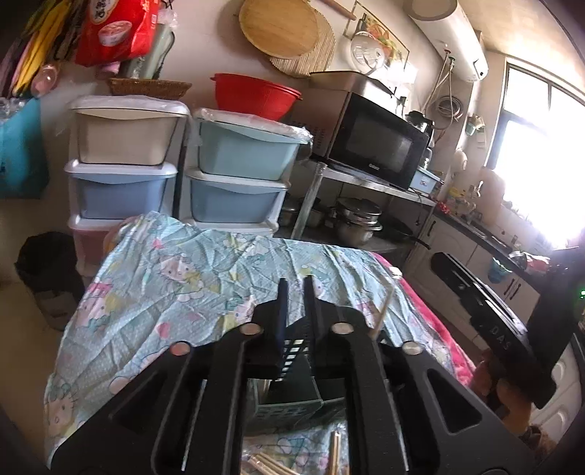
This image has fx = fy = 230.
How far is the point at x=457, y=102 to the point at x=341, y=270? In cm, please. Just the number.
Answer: 183.4
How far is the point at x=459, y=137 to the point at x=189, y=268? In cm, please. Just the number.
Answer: 205.2
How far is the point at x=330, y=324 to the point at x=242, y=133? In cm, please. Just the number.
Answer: 54.6
